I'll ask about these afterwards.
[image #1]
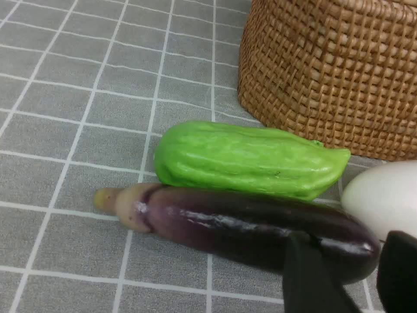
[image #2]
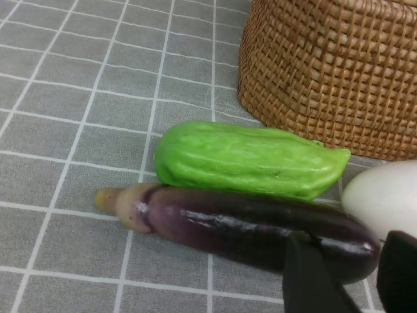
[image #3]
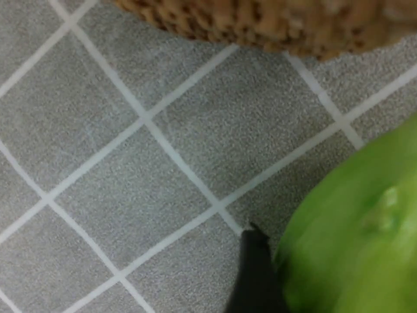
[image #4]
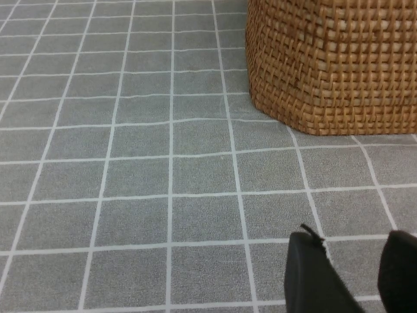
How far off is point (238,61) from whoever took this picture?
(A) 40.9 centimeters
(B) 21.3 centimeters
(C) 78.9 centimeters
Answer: (A)
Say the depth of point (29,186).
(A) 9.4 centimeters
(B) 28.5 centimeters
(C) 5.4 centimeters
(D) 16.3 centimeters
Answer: (B)
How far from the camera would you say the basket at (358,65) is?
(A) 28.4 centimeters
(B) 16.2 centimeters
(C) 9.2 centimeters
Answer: (A)
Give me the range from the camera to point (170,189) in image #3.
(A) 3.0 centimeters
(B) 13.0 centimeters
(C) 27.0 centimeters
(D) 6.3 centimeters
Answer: (B)
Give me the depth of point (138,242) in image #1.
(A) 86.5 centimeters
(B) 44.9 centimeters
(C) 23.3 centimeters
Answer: (C)
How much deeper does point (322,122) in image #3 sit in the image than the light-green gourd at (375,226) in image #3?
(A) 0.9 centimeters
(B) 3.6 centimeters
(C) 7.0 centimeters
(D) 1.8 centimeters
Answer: (B)
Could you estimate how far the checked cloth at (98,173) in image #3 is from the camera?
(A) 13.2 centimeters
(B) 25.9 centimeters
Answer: (A)
